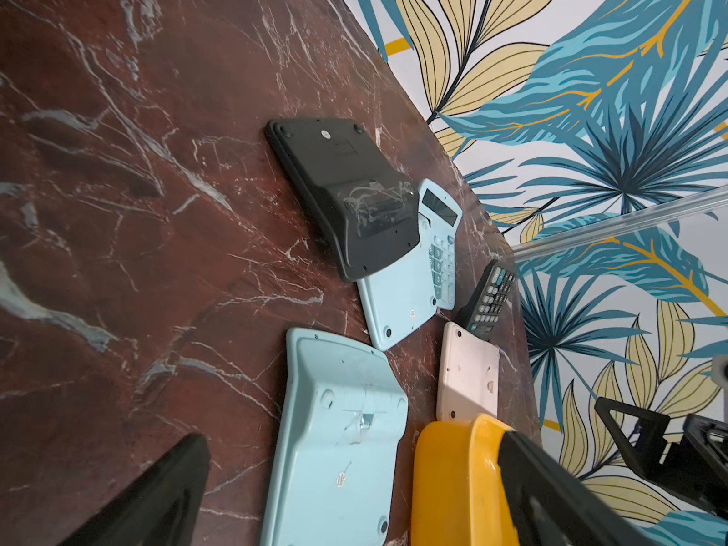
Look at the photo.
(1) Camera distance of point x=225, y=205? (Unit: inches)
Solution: That's 8.2 inches.
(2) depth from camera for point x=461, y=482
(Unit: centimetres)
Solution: Its depth is about 26.2 centimetres.
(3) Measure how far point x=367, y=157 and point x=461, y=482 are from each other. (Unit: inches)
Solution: approx 11.2 inches
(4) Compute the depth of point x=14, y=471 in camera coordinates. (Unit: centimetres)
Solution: About 11.3 centimetres from the camera.
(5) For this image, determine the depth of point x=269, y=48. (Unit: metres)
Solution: Looks like 0.279 metres.
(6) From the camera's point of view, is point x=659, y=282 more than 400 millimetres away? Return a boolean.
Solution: True
